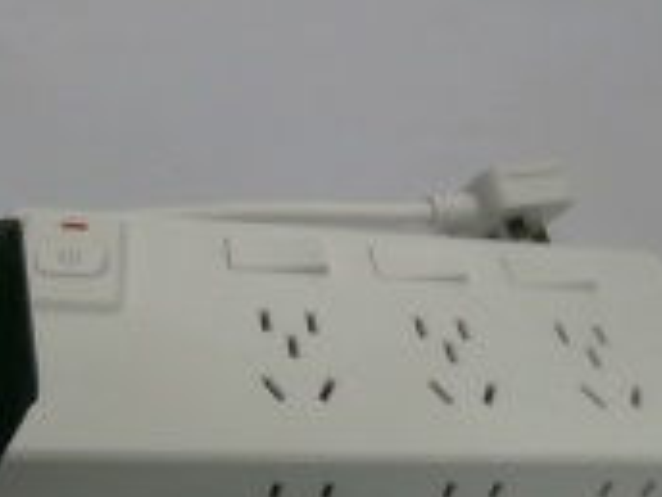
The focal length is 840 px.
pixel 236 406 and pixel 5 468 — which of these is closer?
pixel 5 468

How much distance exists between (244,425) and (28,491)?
5.0 cm

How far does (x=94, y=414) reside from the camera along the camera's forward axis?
0.19 m

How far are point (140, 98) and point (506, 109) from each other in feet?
0.58

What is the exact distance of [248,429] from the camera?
0.20 m

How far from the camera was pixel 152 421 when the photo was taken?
0.19 meters

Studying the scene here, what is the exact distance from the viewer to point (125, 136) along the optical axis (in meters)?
0.32

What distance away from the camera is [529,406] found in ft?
0.73

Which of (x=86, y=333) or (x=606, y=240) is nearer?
(x=86, y=333)

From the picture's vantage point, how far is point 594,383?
236 mm

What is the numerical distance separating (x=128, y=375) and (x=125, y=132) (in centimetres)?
14.3

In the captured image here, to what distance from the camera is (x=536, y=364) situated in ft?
0.77

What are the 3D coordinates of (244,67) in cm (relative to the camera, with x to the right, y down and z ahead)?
(-4.0, -8.4, 38.1)

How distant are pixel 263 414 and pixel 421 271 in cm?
7.6

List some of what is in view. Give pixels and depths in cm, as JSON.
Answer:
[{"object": "plug", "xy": [509, 206], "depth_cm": 28.8}]

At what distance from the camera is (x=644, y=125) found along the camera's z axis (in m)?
0.43

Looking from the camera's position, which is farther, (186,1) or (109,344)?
(186,1)

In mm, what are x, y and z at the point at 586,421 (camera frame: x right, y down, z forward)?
(66, 45, 224)
